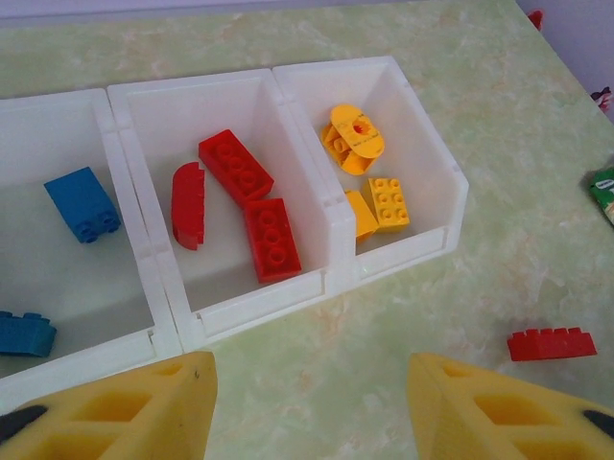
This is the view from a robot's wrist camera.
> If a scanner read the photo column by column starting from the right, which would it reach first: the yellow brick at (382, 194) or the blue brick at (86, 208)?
the yellow brick
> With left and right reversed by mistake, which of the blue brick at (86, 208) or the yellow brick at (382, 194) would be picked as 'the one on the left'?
the yellow brick
